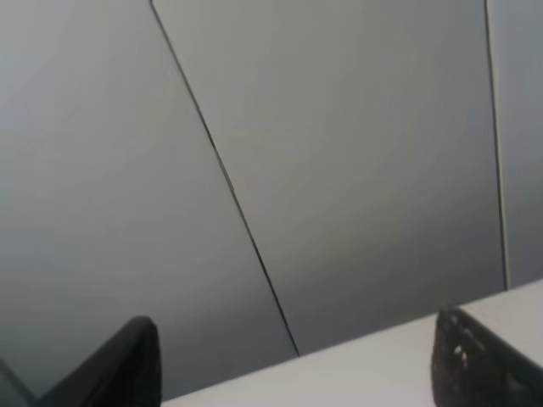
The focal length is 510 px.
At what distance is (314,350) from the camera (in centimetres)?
86.0

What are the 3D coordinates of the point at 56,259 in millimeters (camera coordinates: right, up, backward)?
(-259, -71, -631)

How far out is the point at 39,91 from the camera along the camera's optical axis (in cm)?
51.5

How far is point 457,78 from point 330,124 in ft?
0.51

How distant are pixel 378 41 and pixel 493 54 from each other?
14.3 cm

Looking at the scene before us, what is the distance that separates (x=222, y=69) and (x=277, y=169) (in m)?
0.14

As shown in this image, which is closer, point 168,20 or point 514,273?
point 168,20

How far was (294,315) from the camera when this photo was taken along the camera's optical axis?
2.691 feet

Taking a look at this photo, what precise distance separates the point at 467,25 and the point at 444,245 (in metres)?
0.34

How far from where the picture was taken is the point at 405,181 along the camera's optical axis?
2.268ft

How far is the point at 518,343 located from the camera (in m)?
0.67

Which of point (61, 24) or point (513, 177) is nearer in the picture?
point (61, 24)

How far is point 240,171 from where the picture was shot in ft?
2.03

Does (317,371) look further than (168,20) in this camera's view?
Yes

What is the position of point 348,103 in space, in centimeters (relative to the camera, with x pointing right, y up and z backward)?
(9.1, 11.4, -60.4)

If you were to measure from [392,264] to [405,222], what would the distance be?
0.08 meters

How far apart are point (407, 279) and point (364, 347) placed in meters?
0.15

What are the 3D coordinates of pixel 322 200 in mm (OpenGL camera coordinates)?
(71, 1, -695)

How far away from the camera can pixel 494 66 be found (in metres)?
0.61

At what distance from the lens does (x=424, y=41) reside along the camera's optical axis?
22.67 inches

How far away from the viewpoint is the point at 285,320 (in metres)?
0.83
